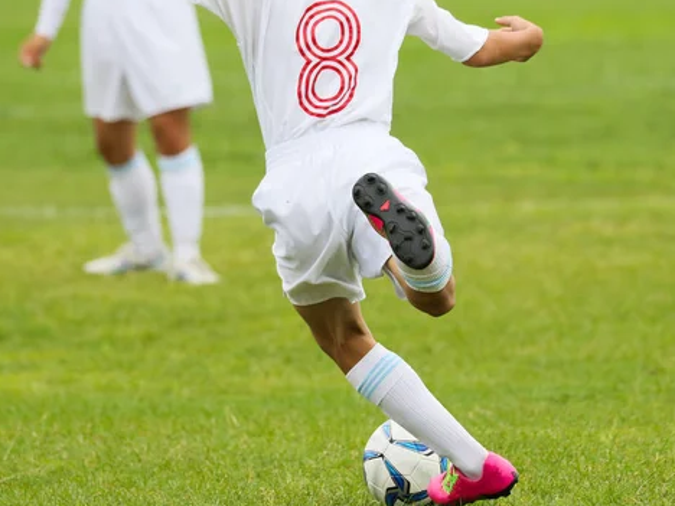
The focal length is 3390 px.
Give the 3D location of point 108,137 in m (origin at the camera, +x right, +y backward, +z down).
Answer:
(-1.33, -19.71, -0.67)

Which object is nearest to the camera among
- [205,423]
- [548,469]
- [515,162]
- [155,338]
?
[548,469]

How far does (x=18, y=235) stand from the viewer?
21.9 metres

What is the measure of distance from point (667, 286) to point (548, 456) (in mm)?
6655

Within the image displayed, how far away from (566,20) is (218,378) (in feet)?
120

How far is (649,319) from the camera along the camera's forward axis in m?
16.2

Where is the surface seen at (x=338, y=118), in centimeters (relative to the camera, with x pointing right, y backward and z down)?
(0, -952, -38)

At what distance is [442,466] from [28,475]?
1.82 m

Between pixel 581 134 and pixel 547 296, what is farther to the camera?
pixel 581 134

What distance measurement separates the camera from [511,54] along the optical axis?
10.1m

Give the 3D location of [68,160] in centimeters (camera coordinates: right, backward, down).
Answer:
(-243, -3062, -83)

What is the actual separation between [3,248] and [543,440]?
392 inches

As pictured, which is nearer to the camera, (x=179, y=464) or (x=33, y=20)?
(x=179, y=464)

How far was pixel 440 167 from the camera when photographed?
2826 cm

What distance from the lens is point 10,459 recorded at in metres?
11.7

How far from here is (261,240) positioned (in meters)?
21.3

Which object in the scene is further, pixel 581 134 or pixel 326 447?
pixel 581 134

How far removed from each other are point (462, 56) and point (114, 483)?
183 centimetres

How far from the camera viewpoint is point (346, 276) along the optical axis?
9.50 metres

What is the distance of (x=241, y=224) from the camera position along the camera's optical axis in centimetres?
2289

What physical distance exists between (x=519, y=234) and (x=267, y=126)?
36.6 ft

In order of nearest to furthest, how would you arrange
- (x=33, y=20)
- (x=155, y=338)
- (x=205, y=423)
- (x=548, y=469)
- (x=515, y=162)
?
(x=548, y=469), (x=205, y=423), (x=155, y=338), (x=515, y=162), (x=33, y=20)

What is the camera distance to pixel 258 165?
96.8ft
